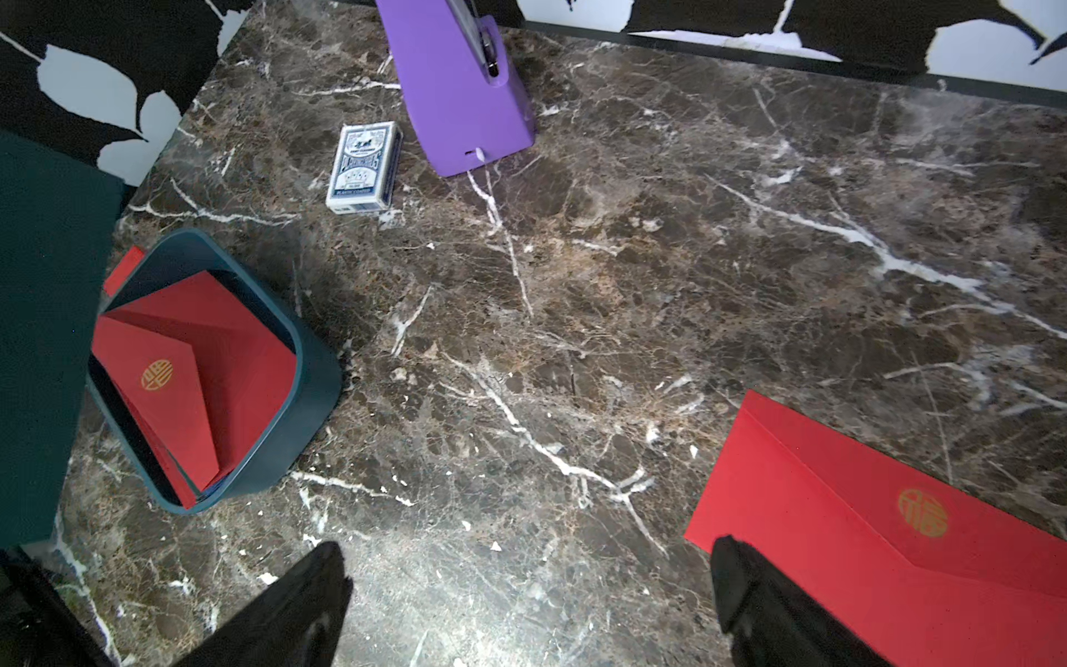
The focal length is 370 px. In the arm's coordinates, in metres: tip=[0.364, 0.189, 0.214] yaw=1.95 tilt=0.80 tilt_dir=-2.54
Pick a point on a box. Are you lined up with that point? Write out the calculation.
Box: at (310, 376)
Going straight down, the gripper lands at: (589, 502)
Offset right in the image ≈ -0.220 m
Offset up in the image ≈ 0.089 m
Image right, in the arm's axes = (cos(yaw), sin(yaw)) = (cos(1.95), sin(1.95)) = (-0.370, 0.929)
Image up, in the arm's axes = (-sin(yaw), cos(yaw)) = (-0.929, -0.370)
Move = offset right * image right + offset up * image up = -0.220 * (-0.370, 0.929) + 0.089 * (-0.929, -0.370) = (-0.001, -0.237) m
Goal = tip + move = (0.364, 0.189) + (-0.001, -0.237) = (0.363, -0.048) m
Length of the move = sqrt((-0.001)^2 + (-0.237)^2) = 0.237 m
Lined up (within 0.02 m)? 0.237 >= 0.02, so no
